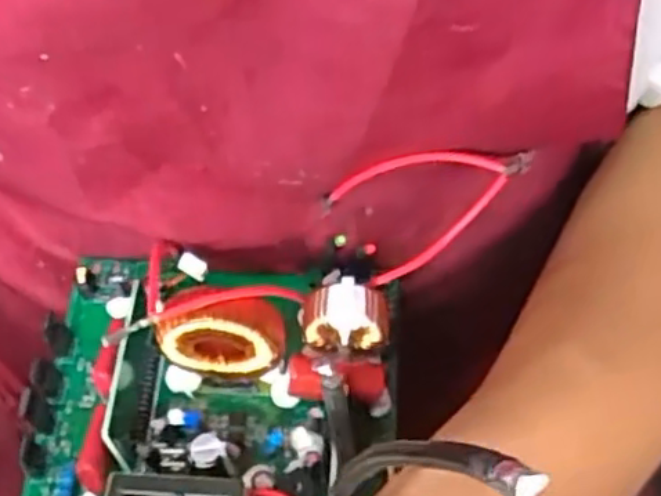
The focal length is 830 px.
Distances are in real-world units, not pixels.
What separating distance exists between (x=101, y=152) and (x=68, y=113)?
0.02 m

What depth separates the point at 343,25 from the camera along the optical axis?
0.727 ft

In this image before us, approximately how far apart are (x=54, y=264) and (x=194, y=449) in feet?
0.38

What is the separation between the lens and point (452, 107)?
252 millimetres

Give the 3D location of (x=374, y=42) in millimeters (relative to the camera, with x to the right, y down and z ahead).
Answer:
(11, -52, 226)

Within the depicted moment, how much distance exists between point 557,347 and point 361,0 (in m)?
0.11

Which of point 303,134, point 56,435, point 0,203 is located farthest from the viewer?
point 0,203

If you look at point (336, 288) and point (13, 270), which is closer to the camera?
point (336, 288)

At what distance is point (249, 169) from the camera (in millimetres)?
284

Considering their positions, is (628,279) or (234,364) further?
(234,364)

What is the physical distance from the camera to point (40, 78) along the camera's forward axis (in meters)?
0.23

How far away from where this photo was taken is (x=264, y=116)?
0.26m

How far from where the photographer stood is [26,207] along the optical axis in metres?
0.33

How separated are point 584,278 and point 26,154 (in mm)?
179

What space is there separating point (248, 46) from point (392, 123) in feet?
0.17

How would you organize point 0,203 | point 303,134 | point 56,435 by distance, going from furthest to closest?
point 0,203 > point 56,435 > point 303,134

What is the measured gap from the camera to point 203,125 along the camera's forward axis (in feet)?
0.85

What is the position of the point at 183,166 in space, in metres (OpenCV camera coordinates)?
(-0.048, -0.025, 0.274)

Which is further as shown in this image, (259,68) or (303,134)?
(303,134)

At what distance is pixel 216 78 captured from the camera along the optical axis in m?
0.24

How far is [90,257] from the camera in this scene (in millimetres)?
338

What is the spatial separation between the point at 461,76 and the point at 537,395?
92 mm

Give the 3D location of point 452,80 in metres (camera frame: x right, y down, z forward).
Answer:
(0.034, -0.045, 0.239)
